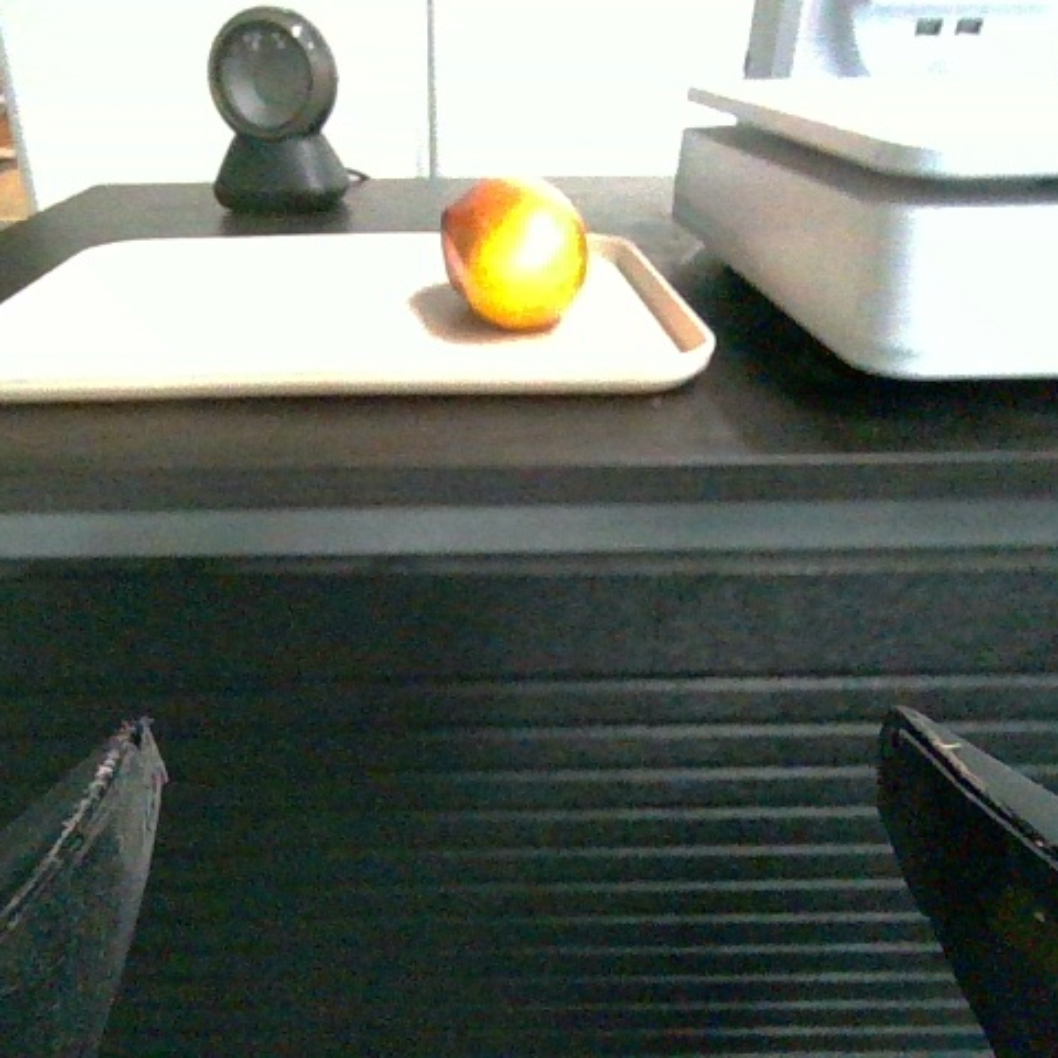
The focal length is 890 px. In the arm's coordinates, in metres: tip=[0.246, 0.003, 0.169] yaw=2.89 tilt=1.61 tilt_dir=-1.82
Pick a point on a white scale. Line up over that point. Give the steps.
White scale: at (902, 243)
Where the gripper would land: (497, 1042)
Gap right in the image ~ 0.140 m
Gap up in the image ~ 0.211 m
Image right, in the arm's axes = (cos(yaw), sin(yaw)) = (cos(2.89), sin(2.89)) = (-0.969, 0.249)
Image up, in the arm's axes = (-sin(yaw), cos(yaw)) = (-0.249, -0.969)
Move = gap right * image right + gap up * image up = 0.140 * (-0.969, 0.249) + 0.211 * (-0.249, -0.969) = (-0.188, -0.170) m
Goal = tip + move = (0.246, 0.003) + (-0.188, -0.170) = (0.058, -0.167) m
Distance to move = sqrt((-0.188)**2 + (-0.170)**2) = 0.253 m
Lined up before the move (within 0.02 m)? 0.253 >= 0.02, so no
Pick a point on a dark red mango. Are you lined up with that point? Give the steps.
Dark red mango: at (512, 252)
Where the gripper would land: (497, 1042)
Gap right in the image ~ 0.024 m
Gap up in the image ~ 0.303 m
Image right, in the arm's axes = (cos(yaw), sin(yaw)) = (cos(2.89), sin(2.89)) = (-0.969, 0.249)
Image up, in the arm's axes = (-sin(yaw), cos(yaw)) = (-0.249, -0.969)
Move = gap right * image right + gap up * image up = 0.024 * (-0.969, 0.249) + 0.303 * (-0.249, -0.969) = (-0.099, -0.288) m
Goal = tip + move = (0.246, 0.003) + (-0.099, -0.288) = (0.147, -0.285) m
Distance to move = sqrt((-0.099)**2 + (-0.288)**2) = 0.305 m
Lined up (within 0.02 m)? 0.305 >= 0.02, so no
